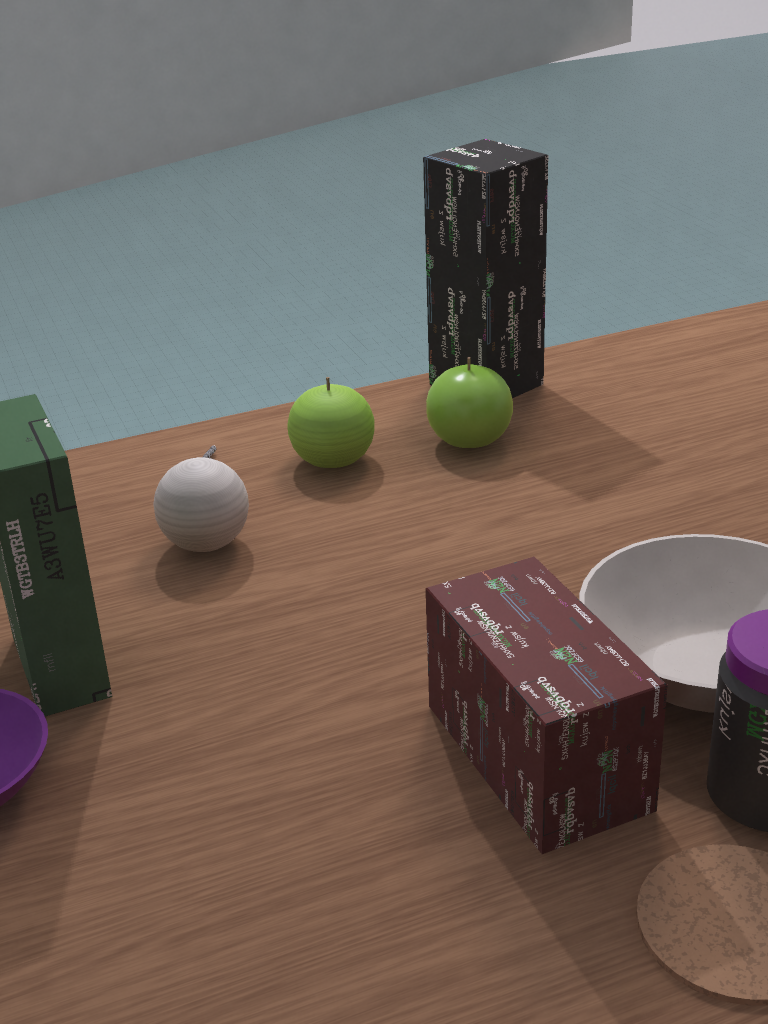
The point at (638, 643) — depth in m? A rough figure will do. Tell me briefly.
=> I'd say 0.80 m.
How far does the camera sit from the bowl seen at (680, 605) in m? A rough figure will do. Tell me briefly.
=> That's 0.82 m.
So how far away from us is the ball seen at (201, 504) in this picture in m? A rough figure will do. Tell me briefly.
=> Its depth is about 0.88 m.
